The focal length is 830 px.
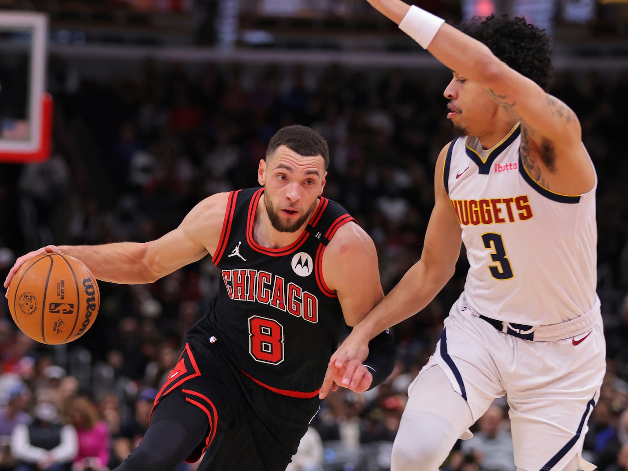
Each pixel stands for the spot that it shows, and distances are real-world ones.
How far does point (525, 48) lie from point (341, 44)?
1537cm

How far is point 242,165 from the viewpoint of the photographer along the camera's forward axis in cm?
1611

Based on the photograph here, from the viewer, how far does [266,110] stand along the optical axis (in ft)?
56.8

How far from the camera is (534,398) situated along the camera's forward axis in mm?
3982

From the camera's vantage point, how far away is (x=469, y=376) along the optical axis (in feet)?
13.2

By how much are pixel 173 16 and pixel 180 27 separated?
1.00ft

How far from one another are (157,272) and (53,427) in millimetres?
5796

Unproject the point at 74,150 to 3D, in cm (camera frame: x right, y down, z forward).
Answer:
(-496, -176, 1705)

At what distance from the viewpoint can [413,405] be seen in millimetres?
4028

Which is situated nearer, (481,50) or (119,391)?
(481,50)

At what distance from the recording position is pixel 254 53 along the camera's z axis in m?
18.7

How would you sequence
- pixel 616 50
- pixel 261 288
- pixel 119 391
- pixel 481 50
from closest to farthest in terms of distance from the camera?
pixel 481 50 → pixel 261 288 → pixel 119 391 → pixel 616 50

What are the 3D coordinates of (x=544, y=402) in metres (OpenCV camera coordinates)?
(1.10, 0.80, 3.95)

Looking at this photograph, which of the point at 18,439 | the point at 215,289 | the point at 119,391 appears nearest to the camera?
the point at 18,439

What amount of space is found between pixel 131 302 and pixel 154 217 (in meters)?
1.97

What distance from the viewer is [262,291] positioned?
15.6ft

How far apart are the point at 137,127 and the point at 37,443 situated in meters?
8.65

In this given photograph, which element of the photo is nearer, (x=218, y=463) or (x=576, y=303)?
(x=576, y=303)

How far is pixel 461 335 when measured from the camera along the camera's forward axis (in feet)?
13.9

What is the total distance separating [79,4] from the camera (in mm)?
17709

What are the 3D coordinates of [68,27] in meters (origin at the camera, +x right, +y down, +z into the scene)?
(-5.27, -4.48, 17.75)

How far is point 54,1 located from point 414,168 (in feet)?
27.4

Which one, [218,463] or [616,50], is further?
[616,50]
